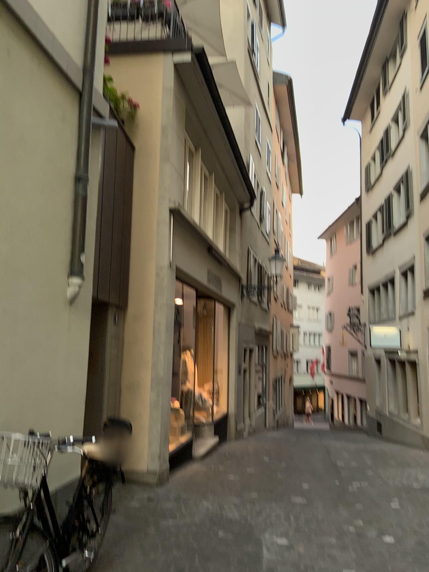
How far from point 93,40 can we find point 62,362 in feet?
8.93

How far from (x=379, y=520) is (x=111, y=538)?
2.66m

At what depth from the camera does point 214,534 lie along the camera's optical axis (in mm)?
4418

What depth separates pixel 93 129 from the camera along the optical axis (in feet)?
13.4

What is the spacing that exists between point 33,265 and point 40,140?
904 mm

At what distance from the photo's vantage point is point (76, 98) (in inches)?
157

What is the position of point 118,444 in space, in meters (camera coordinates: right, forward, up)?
(-0.80, 3.94, -1.32)

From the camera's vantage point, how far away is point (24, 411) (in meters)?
3.17

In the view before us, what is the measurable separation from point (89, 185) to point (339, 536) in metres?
3.95

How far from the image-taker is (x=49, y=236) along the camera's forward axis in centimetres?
354

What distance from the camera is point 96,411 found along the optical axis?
4.28m

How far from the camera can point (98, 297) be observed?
14.0ft

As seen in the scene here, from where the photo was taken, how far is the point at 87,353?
4.16 m

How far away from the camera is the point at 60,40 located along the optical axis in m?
3.72

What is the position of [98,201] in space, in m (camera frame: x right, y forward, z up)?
(-1.03, 4.20, 0.73)

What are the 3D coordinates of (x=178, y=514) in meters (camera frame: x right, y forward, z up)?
(-0.37, 4.80, -2.31)
